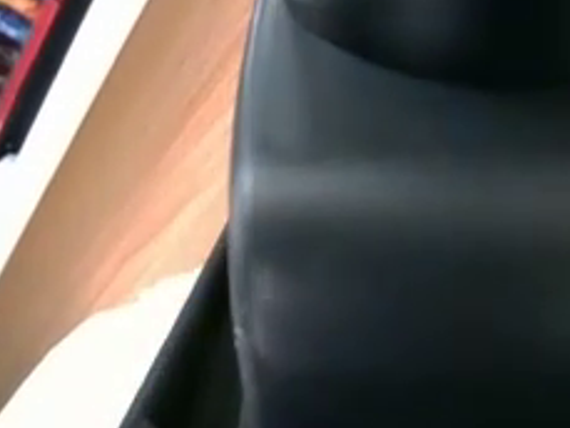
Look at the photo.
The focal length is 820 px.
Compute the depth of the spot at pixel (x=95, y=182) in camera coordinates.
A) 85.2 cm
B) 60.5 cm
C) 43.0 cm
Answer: C
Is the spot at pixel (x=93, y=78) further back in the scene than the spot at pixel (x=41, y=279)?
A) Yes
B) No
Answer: B
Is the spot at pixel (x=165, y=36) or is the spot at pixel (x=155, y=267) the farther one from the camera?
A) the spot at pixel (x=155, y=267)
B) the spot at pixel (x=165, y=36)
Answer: A
